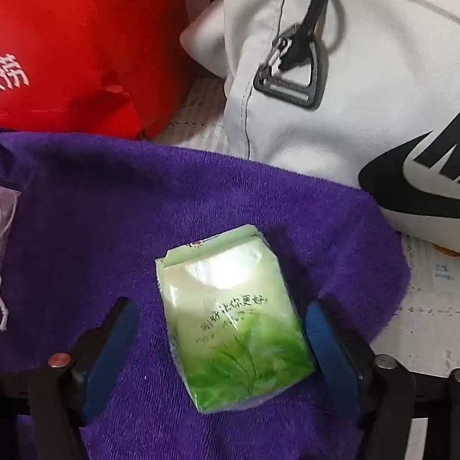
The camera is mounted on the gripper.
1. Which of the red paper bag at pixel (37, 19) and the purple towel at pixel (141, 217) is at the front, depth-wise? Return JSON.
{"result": "red paper bag"}
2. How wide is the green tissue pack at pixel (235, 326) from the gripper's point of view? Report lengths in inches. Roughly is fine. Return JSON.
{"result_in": 2}
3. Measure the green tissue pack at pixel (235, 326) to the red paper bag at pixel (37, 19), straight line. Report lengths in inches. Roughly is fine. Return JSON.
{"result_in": 7}
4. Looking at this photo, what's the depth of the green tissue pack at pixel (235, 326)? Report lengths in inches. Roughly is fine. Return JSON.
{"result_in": 5}
